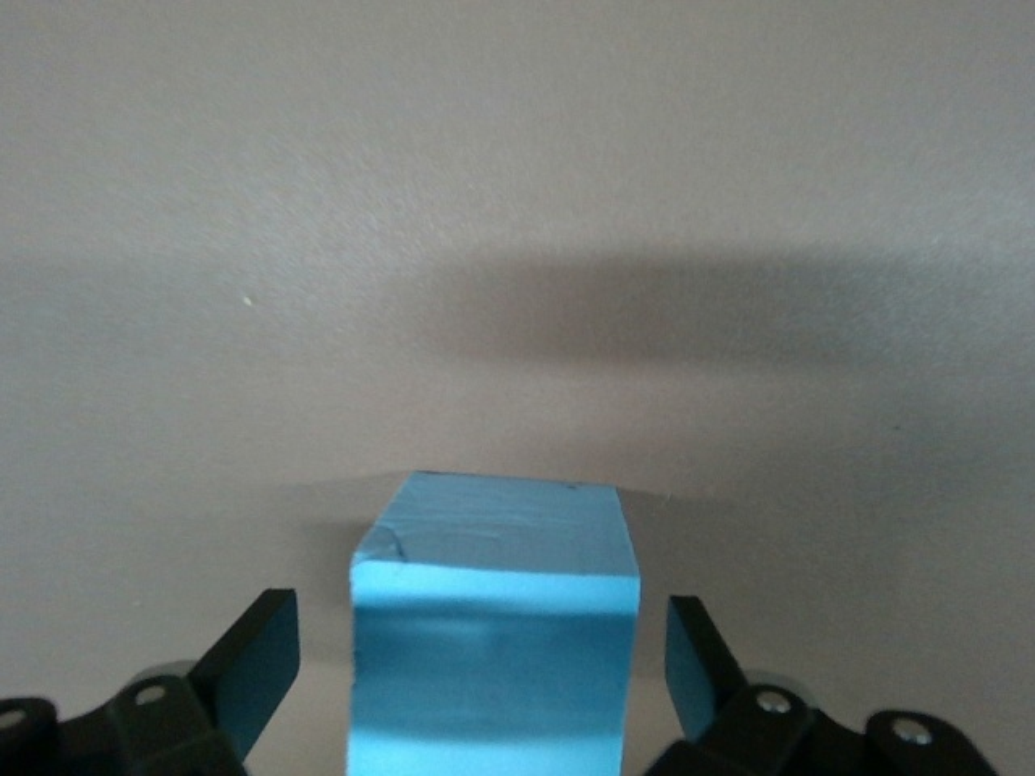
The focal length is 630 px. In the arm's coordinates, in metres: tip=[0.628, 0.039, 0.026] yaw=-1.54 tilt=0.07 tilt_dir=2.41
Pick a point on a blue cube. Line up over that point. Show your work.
Blue cube: at (492, 637)
Where the gripper would land: (483, 631)
Error right in the picture ≈ 0.007 m
Error up in the picture ≈ 0.019 m
Picture right, in the arm's axes = (cos(yaw), sin(yaw)) = (cos(-1.54), sin(-1.54)) = (0.031, -1.000)
Picture up, in the arm's axes = (-sin(yaw), cos(yaw)) = (1.000, 0.031)
Move = error right × picture right + error up × picture up = 0.007 × (0.031, -1.000) + 0.019 × (1.000, 0.031) = (0.019, -0.006) m
Goal = tip + move = (0.628, 0.039) + (0.019, -0.006) = (0.647, 0.033) m
Length of the move = √(0.019² + (-0.006)²) = 0.01992 m
Lined up already (within 0.02 m)? 0.01992 < 0.02, so yes
